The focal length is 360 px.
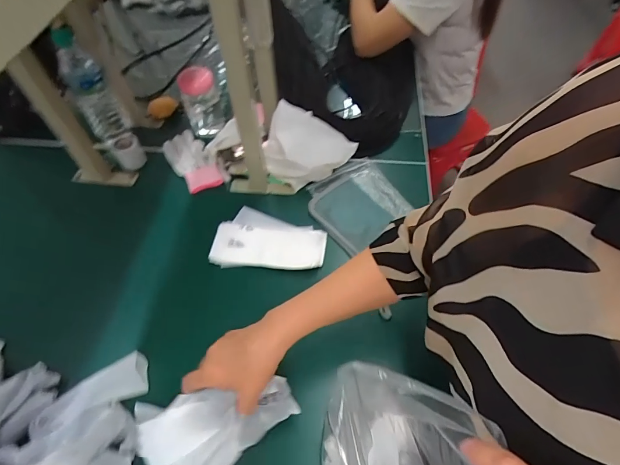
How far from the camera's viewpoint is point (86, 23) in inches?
26.83

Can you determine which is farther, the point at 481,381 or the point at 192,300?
the point at 192,300

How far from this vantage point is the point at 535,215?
0.217 metres

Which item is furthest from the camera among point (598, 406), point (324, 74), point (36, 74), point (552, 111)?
point (324, 74)

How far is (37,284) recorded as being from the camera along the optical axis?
64.8 centimetres

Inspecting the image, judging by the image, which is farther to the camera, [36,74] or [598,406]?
[36,74]

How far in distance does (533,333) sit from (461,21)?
0.973 meters

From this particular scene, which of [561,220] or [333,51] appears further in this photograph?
[333,51]

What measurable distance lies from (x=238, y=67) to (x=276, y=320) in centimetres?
41.5

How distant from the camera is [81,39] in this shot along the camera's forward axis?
0.699 meters

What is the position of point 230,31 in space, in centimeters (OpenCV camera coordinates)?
(-11.3, -28.6, 52.2)

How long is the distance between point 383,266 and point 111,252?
531 mm

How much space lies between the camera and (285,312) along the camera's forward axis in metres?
0.406

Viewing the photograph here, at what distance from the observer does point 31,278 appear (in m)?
0.644

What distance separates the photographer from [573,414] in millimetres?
190

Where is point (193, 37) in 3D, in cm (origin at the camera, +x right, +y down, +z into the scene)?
(-35.4, -59.3, 111.7)

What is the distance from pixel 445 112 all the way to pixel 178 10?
973 mm

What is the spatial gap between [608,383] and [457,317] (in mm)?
134

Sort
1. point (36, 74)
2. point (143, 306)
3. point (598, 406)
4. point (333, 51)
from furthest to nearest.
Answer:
point (333, 51)
point (143, 306)
point (36, 74)
point (598, 406)

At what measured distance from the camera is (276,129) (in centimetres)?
68.1

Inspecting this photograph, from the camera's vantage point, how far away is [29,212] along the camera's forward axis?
649 mm

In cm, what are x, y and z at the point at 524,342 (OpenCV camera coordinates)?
(13.3, 6.8, 22.0)

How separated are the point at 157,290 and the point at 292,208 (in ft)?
1.017
